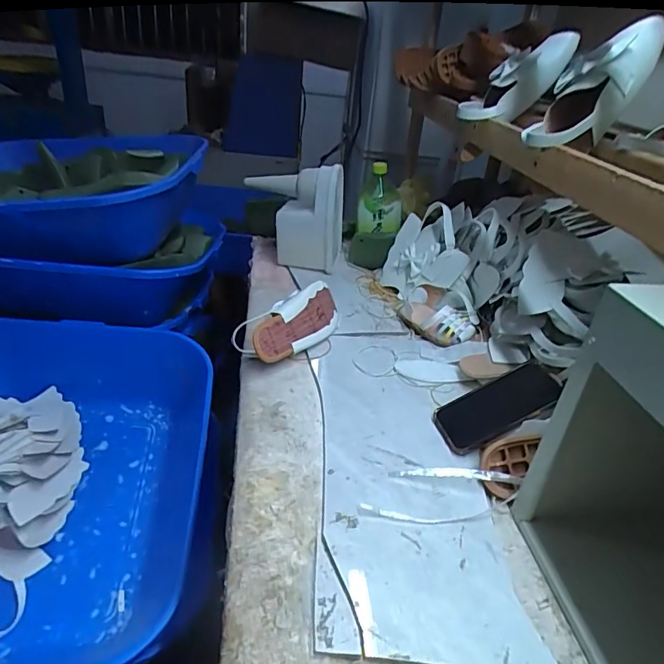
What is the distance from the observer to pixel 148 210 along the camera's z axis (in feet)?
2.907

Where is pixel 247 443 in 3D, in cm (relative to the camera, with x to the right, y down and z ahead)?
(-9.9, 13.1, 55.6)

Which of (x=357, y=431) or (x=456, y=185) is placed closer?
(x=357, y=431)

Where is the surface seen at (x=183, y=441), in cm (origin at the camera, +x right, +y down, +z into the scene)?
(-29.4, 21.6, 94.0)

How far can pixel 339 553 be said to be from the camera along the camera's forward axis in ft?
1.474

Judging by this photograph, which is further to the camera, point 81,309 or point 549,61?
point 81,309

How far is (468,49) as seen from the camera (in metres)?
0.749

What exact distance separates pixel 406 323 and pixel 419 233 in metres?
0.188

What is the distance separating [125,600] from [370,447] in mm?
484

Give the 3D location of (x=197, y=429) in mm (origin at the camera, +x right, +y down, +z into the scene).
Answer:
(-273, 198, 959)

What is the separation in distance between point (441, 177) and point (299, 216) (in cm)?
36.1

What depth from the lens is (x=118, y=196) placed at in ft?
2.578

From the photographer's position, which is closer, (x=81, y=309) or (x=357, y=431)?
(x=357, y=431)

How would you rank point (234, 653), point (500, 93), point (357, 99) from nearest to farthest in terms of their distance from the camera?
1. point (234, 653)
2. point (500, 93)
3. point (357, 99)

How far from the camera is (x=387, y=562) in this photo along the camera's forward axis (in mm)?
446

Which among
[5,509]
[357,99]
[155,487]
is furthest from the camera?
[357,99]

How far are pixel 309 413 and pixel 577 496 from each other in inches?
12.34

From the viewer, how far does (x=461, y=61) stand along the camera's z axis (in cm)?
76.3

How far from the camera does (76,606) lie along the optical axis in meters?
0.713

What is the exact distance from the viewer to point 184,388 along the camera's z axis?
3.189ft

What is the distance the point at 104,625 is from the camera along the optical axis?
69.9 centimetres

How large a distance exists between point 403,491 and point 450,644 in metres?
0.151

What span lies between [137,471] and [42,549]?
18.6 cm
